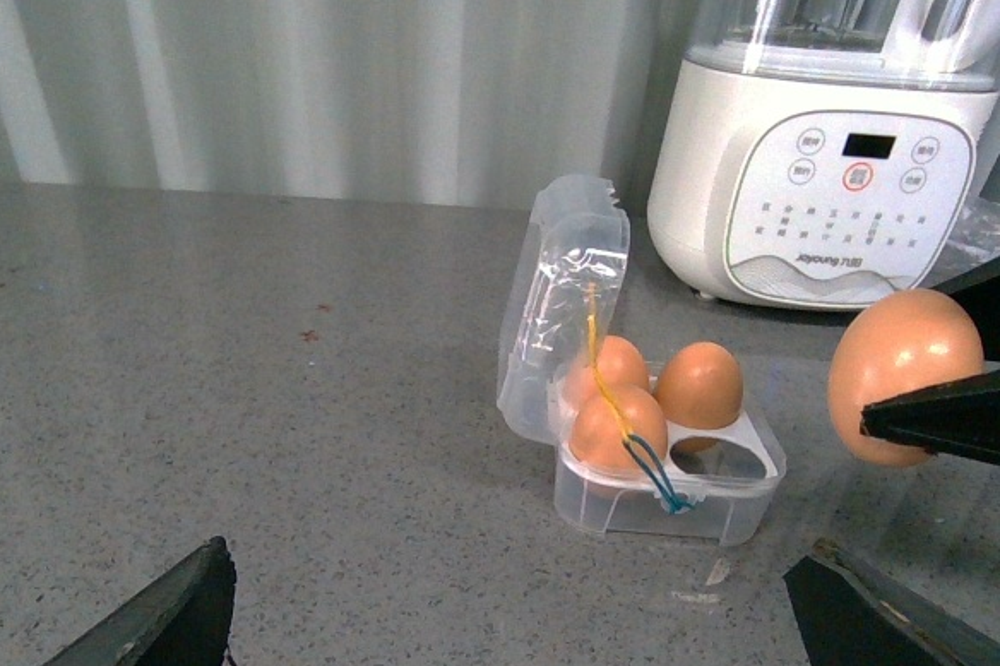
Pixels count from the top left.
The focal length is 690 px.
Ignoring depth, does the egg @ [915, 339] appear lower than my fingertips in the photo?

No.

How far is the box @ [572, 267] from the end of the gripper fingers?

Distance is 0.172 meters.

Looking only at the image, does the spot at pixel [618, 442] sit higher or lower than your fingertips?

In the image, the spot at pixel [618, 442] appears higher than the fingertips.

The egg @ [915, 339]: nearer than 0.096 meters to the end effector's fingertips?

no

